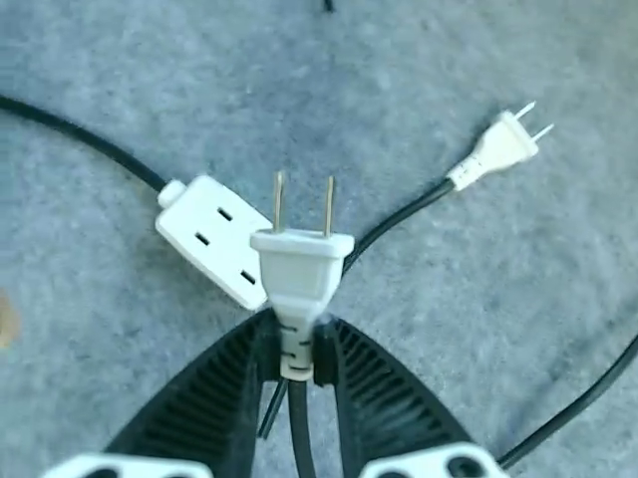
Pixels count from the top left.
Depth reading at the outlet socket near x=214, y=245? Answer: Approximately 16.1 cm
Who's closer to the camera, the spot at pixel x=101, y=358 or the spot at pixel x=498, y=121? Answer: The spot at pixel x=101, y=358
Out of the spot at pixel x=222, y=201 and the spot at pixel x=384, y=67, which one is the farther away? Answer: The spot at pixel x=384, y=67
What depth would a depth sensor at the camera report for the spot at pixel x=583, y=324? Answer: Approximately 19.9 cm
How much distance lies between the spot at pixel x=384, y=67 and the outlet socket near x=214, y=245, point to point? Answer: Approximately 11.0 cm
How far off is the spot at pixel x=80, y=419 from whoever took this picture? Answer: Approximately 16.3 cm
Please report the distance between the lens and the spot at pixel x=218, y=217. Answer: Approximately 16.3 cm
